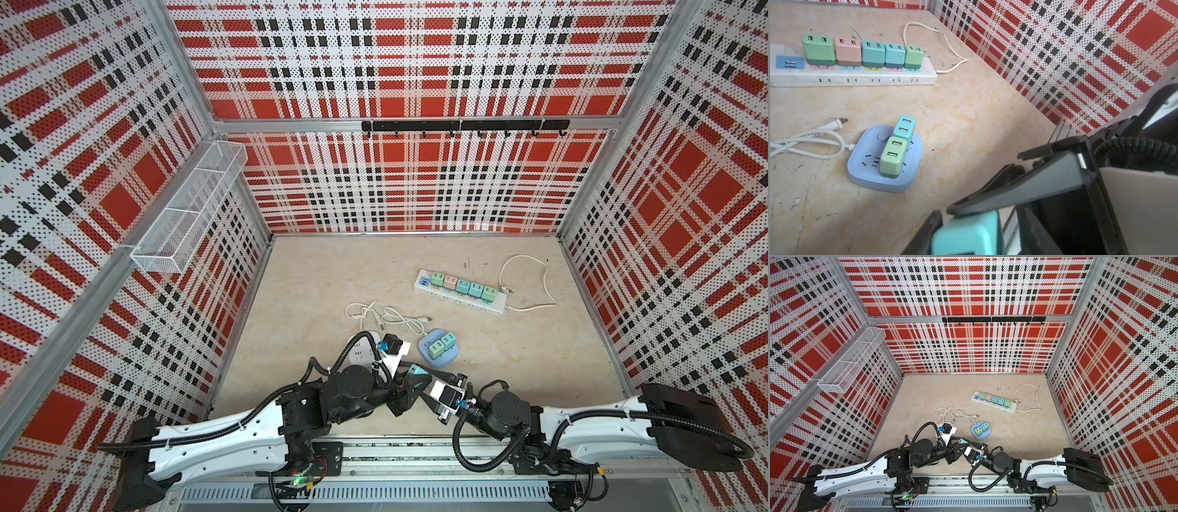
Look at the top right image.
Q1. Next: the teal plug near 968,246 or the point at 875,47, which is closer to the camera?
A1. The teal plug near 968,246.

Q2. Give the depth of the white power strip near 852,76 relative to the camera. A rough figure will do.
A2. About 14 in.

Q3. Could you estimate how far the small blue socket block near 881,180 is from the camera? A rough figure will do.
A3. About 10 in.

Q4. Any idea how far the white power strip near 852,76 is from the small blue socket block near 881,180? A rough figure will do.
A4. About 9 in.

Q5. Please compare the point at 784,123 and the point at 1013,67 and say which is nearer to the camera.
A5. The point at 784,123.

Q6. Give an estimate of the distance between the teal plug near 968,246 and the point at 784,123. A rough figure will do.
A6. About 14 in.

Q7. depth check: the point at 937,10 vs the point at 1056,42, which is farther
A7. The point at 937,10.

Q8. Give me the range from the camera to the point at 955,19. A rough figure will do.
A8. About 30 in.

